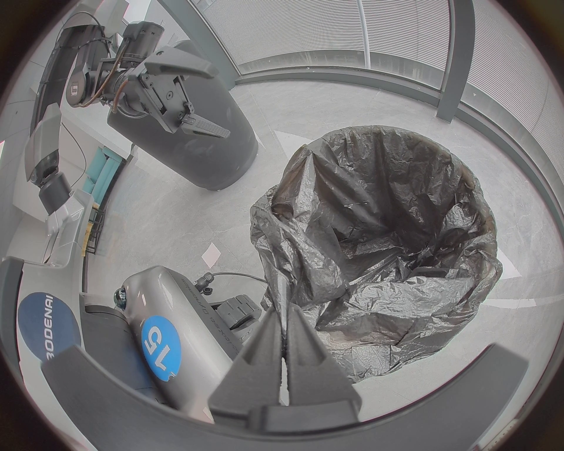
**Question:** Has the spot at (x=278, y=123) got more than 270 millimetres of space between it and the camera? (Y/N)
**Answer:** Y

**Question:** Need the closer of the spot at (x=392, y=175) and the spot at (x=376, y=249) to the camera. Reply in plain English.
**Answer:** The nearer one is the spot at (x=392, y=175).

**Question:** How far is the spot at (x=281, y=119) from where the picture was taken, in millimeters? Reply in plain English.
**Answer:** Roughly 577 millimetres.

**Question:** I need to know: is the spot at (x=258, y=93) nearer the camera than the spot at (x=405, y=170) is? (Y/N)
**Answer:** N

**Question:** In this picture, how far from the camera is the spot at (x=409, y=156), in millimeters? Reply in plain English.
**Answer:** Around 112 millimetres.

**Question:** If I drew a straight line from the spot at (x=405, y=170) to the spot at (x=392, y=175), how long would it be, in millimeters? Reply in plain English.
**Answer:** My estimate is 14 millimetres.

